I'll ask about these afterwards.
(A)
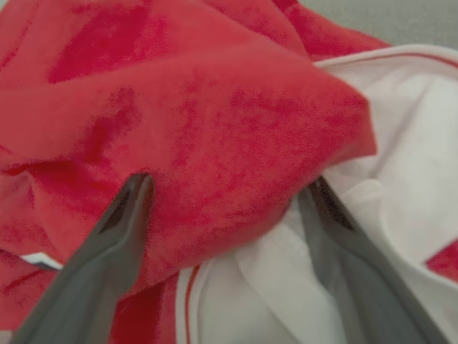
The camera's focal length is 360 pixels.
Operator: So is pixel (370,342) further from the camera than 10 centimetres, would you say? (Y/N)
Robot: N
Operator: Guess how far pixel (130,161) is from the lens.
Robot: Pixel (130,161) sits about 9.9 centimetres away.
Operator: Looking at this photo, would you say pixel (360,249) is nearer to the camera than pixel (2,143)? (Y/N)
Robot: Y
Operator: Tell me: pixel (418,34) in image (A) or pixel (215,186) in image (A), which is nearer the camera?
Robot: I'd say pixel (215,186) in image (A).
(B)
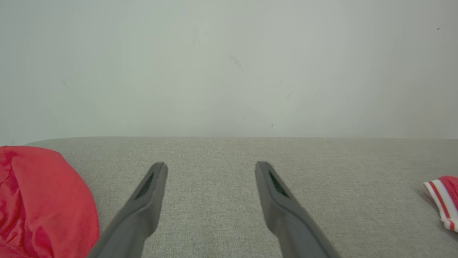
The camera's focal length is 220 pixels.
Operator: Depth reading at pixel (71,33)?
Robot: Roughly 46.5 centimetres from the viewpoint.
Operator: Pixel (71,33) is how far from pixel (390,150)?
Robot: Approximately 66.5 centimetres.
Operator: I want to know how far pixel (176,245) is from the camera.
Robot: 17.6 centimetres from the camera.
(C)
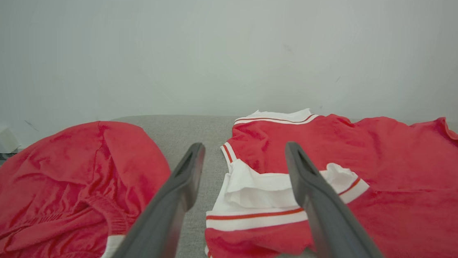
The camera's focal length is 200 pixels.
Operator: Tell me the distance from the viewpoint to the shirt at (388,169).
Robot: 23.9 centimetres, roughly.
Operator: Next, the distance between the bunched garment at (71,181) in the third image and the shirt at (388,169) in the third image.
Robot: It comes to 37.1 centimetres.
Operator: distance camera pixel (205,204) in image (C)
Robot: Somewhere near 21.3 centimetres.
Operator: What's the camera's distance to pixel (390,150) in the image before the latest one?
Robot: It's 38.5 centimetres away.
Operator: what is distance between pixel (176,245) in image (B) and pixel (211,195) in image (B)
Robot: 6.6 centimetres
